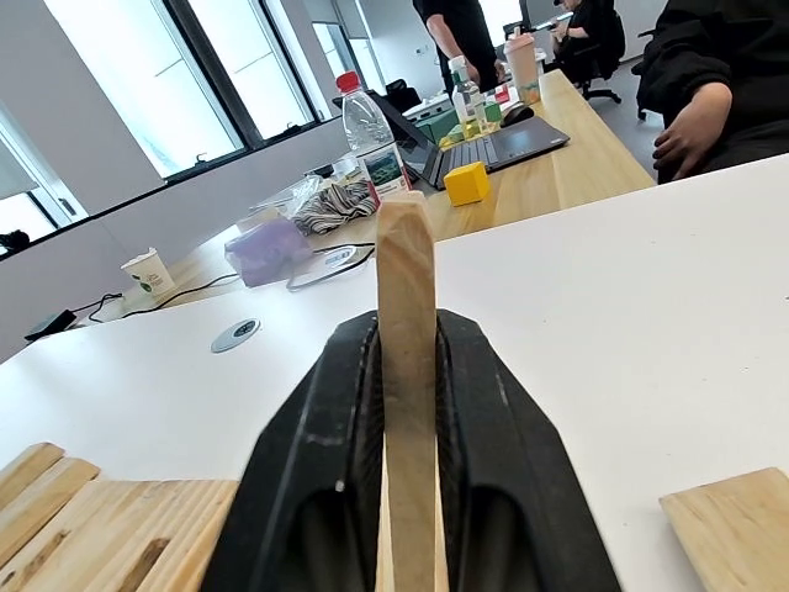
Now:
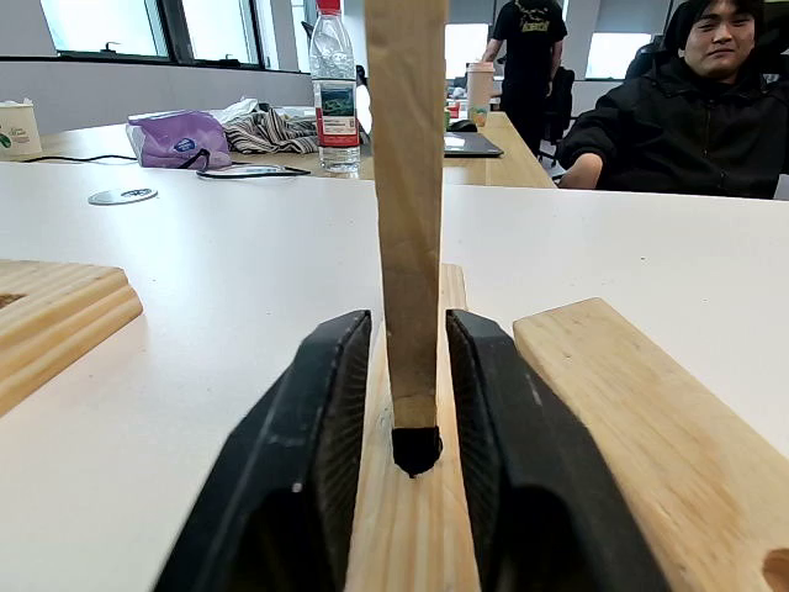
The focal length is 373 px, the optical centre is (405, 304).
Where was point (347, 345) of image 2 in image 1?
on the gripper
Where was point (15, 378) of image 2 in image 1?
out of view
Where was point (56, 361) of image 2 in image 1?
out of view
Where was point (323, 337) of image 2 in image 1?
on the gripper
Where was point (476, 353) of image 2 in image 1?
on the gripper
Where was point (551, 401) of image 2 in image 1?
on the gripper
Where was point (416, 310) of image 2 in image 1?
moved
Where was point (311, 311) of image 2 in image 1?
hidden
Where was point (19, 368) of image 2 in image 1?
out of view
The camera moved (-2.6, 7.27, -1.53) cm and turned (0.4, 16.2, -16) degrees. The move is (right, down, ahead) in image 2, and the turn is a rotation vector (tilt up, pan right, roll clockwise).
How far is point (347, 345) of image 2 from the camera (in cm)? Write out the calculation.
In image 1: it moves with the camera, so can't triangulate
Estimated depth: about 8.2 cm
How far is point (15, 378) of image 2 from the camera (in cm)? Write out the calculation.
In image 1: out of view, so can't triangulate
Estimated depth: about 13.9 cm
